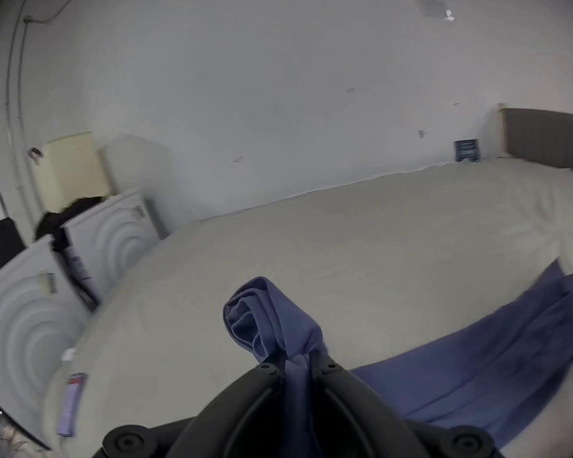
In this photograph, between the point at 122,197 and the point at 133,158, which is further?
the point at 133,158

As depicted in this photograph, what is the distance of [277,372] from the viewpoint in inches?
3.22

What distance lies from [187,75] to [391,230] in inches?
50.91

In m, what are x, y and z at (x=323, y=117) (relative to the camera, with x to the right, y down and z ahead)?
(0.182, -0.579, 1.063)

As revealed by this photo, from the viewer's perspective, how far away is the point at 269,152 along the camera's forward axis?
1.16 m

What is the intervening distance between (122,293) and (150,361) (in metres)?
0.43

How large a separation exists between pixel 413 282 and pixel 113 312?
826 mm

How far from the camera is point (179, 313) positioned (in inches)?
18.41

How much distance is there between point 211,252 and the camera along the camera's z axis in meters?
0.75

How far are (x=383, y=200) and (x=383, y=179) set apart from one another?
1.177 ft

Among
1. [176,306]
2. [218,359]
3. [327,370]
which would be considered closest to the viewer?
[327,370]

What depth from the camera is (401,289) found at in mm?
355

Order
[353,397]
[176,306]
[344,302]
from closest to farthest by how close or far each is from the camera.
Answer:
[353,397] < [344,302] < [176,306]

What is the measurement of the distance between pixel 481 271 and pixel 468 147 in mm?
1134

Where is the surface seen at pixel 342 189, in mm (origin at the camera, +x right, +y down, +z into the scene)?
(264, -189, 1039)

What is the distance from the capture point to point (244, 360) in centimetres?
31.1

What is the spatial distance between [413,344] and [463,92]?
4.696ft

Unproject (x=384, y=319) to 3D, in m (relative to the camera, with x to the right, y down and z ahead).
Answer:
(0.155, 0.140, 0.311)

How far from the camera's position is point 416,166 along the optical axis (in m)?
1.10

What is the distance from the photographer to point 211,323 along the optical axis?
1.352 feet

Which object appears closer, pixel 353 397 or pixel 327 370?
pixel 353 397

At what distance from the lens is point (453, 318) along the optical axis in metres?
0.26

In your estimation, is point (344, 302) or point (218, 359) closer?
point (218, 359)
